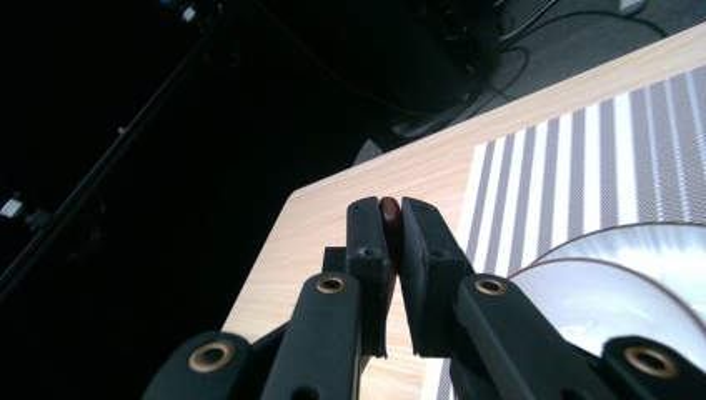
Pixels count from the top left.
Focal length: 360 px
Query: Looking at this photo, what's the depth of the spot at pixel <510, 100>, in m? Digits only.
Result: 1.463
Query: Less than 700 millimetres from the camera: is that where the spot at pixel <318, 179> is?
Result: No
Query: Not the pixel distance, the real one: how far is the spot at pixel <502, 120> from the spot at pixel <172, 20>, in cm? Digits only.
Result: 122.6
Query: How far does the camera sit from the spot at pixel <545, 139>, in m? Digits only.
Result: 0.349
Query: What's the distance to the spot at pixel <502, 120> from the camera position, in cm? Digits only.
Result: 41.3
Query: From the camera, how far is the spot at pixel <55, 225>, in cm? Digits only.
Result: 99.6
